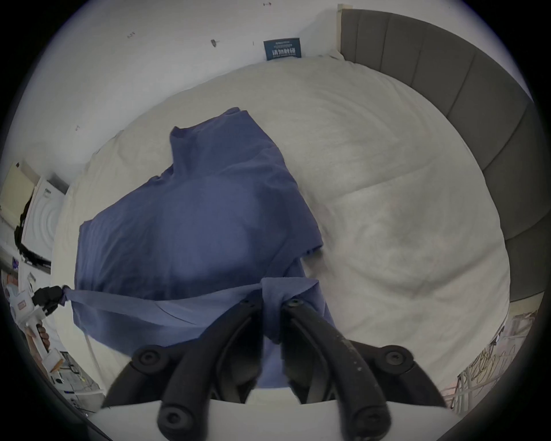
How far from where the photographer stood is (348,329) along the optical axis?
0.464 ft

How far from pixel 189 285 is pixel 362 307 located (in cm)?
20.7

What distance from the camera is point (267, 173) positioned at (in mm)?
208

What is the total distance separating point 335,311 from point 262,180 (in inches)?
7.09

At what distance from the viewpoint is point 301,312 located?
0.248 ft

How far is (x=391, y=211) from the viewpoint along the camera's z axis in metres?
0.177

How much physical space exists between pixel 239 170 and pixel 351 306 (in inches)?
8.78

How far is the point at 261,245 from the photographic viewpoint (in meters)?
0.180

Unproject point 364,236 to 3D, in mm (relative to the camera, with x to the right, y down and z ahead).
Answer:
(105, 18, 174)

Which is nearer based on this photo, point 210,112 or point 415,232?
point 415,232

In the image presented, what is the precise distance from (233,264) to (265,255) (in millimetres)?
37

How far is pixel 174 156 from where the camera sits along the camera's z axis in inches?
9.82

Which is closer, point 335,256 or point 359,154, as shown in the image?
point 335,256

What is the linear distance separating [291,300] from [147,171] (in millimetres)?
390

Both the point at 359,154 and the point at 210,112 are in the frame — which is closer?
the point at 359,154

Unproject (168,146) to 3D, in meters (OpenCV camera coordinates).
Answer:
(-0.255, -0.176, 0.306)

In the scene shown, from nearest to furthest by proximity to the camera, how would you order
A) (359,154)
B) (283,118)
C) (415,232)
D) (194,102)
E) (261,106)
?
(415,232)
(359,154)
(283,118)
(261,106)
(194,102)

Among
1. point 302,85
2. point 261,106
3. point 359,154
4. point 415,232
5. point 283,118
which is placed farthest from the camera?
point 302,85

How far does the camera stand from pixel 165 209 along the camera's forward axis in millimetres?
229

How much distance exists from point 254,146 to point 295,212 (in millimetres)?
128

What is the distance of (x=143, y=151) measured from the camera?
328mm

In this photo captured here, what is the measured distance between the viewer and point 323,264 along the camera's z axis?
0.171 meters

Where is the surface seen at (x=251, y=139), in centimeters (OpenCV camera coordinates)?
(-3.8, -13.1, 24.0)
